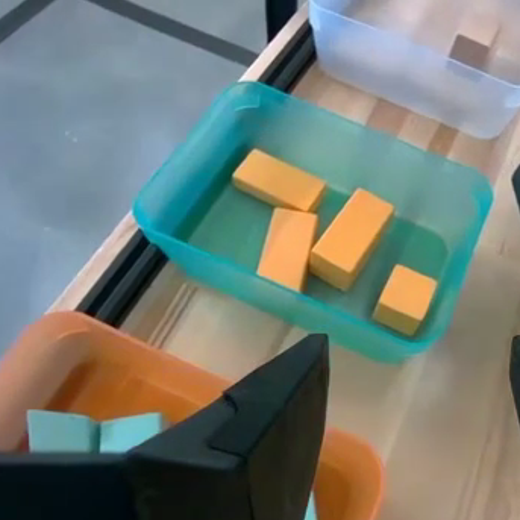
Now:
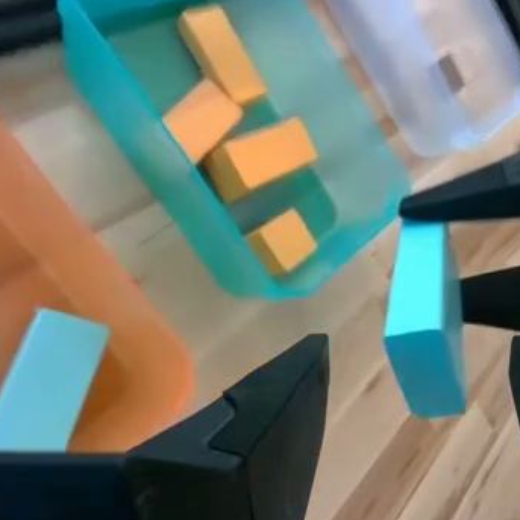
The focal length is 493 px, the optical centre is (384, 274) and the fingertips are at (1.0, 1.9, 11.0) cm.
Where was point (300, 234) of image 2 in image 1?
[417, 281]
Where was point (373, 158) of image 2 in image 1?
[444, 177]
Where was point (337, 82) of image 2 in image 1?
[373, 142]
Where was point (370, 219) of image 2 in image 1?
[472, 224]
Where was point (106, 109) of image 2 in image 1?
[220, 284]
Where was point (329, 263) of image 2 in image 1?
[453, 285]
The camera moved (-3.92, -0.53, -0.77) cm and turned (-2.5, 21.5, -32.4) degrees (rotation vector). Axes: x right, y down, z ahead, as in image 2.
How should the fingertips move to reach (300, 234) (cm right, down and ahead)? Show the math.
Match in image 1: (417, 281)
Lens distortion: small
Without the rotation = (417, 281) rotated by (2.5, -21.5, 32.4) degrees = (234, 224)
Shift in x = 234 - 300 = -66 px
Pixels from centre = 234 - 384 = -150 px
Depth = (focal length × move right - pixels from centre × move ahead) / shift = (493 × (-3.92) - (-150) × (-0.77)) / (-66) = (-1932.56 - 115.5) / (-66) = -2048.06 / (-66) = 31.0 cm
Right of the camera = (x - centre x) × depth / focal length = (300 - 384) × 31.0 / 493 = -5.3 cm
Down from the camera = (y - centre y) × depth / focal length = (234 - 274) × 31.0 / 493 = -2.5 cm
From the fingertips = (right, down, depth) - fingertips = (-5.3, -2.5, 31.0) - (1.0, 1.9, 11.0) = (-6.3, -4.4, 20.0) cm
Would closing now pinch that exact spot? no
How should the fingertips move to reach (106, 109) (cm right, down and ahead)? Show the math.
Match in image 1: (220, 284)
Lens distortion: small
Without the rotation = (220, 284) rotated by (2.5, -21.5, 32.4) degrees = (16, 94)
Shift in x = 16 - 106 = -90 px
Pixels from centre = 16 - 384 = -368 px
Depth = (focal length × move right - pixels from centre × move ahead) / shift = (493 × (-3.92) - (-368) × (-0.77)) / (-90) = (-1932.56 - 283.36) / (-90) = -2215.92 / (-90) = 24.6 cm
Right of the camera = (x - centre x) × depth / focal length = (106 - 384) × 24.6 / 493 = -13.9 cm
Down from the camera = (y - centre y) × depth / focal length = (109 - 274) × 24.6 / 493 = -8.2 cm
From the fingertips = (right, down, depth) - fingertips = (-13.9, -8.2, 24.6) - (1.0, 1.9, 11.0) = (-14.9, -10.1, 13.6) cm
Would closing now pinch that exact spot? no
